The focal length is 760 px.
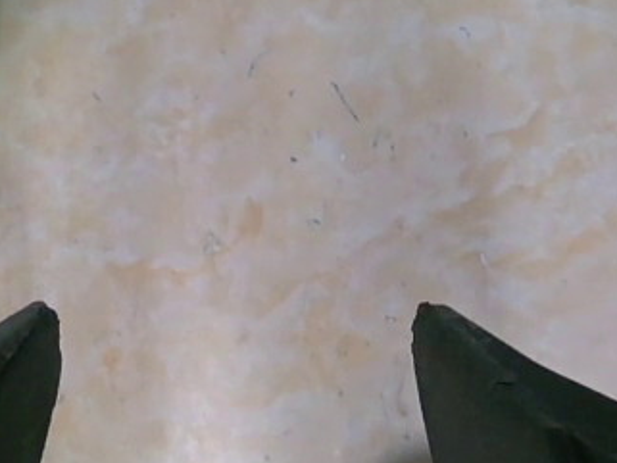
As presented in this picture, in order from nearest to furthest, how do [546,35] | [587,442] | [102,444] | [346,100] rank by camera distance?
[587,442] < [546,35] < [346,100] < [102,444]

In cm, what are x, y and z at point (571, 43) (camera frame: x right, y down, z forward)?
(11.8, -8.5, 34.4)

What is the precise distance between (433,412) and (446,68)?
0.840ft

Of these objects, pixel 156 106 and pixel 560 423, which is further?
pixel 156 106

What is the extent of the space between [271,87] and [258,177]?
4.8 centimetres

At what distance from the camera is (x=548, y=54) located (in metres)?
0.347

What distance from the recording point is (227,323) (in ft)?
1.282

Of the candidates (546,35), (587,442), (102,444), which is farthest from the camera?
(102,444)

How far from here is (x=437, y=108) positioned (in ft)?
1.190

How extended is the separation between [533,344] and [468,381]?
0.236m

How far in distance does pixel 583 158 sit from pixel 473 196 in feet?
0.163

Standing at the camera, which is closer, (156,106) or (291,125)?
(291,125)

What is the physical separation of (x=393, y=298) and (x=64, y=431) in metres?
0.204

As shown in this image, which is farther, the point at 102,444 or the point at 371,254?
the point at 102,444

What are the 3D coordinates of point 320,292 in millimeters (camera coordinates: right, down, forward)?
(5, 30, 375)

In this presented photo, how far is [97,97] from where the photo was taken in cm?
43.5

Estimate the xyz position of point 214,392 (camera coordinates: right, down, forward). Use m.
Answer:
(-0.049, 0.083, 0.390)

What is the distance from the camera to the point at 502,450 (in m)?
0.101

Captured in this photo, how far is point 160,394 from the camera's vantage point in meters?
0.400

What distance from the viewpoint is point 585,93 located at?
13.39 inches

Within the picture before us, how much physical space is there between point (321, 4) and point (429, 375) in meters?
0.289

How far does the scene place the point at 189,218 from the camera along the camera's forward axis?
0.405 metres

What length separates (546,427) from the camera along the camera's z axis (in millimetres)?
88
